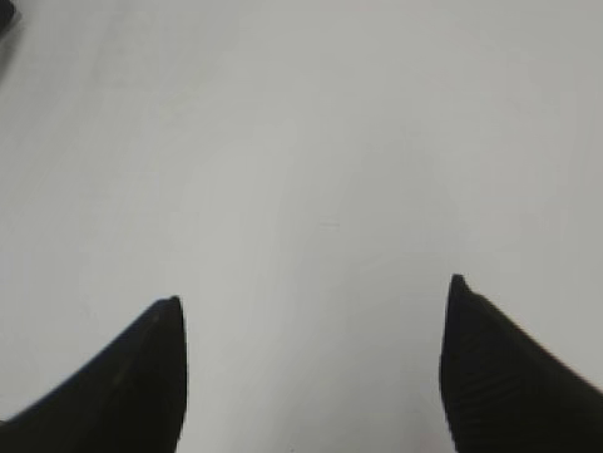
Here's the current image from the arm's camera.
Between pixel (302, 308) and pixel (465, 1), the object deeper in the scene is pixel (465, 1).
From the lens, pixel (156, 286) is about 15 inches away.
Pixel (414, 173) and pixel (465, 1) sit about 8 inches from each other.
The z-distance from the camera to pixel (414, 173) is 16 inches.
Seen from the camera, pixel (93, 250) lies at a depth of 15 inches.
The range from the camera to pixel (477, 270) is 15 inches.
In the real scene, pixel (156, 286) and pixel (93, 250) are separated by 2 inches, point to point.
